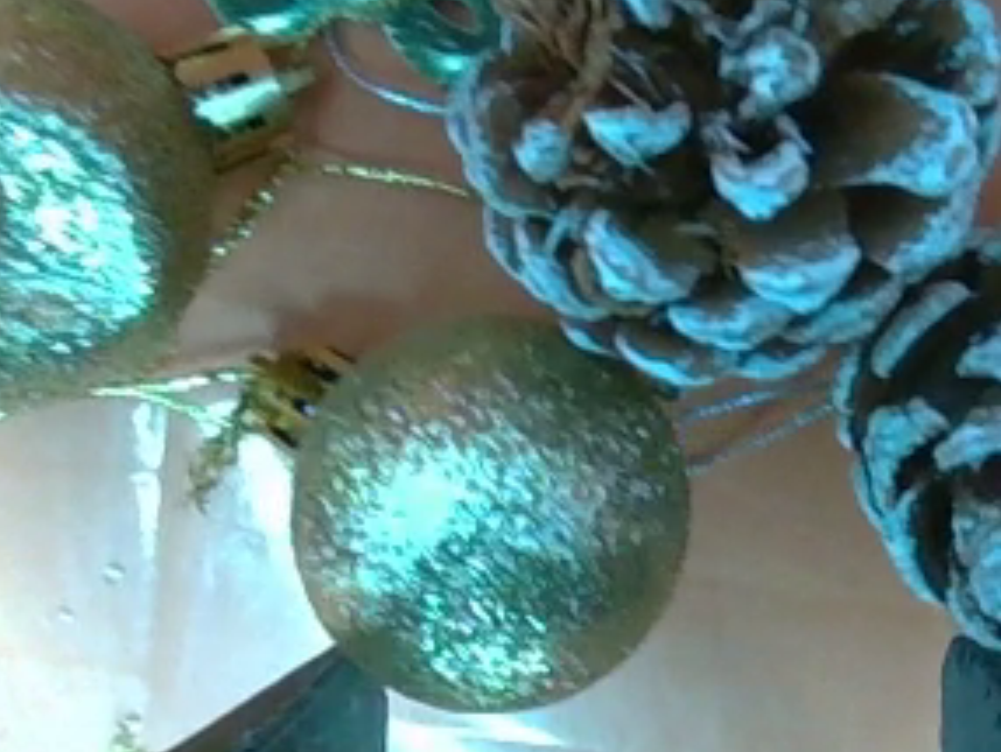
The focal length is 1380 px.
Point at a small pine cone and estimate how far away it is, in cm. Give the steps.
Pixel: (722, 131)
Opposite edges: (485, 199), (995, 24)
Size in pixels = √((995 − 485)² + (199 − 24)²) = 539 px
Real size ≈ 4.1 cm
Depth = focal length × real size ÷ size in pixels = 1380 × 4.1 ÷ 539 = 10.5 cm
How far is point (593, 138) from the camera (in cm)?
9.8
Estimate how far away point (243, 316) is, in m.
0.15
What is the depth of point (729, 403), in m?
0.15
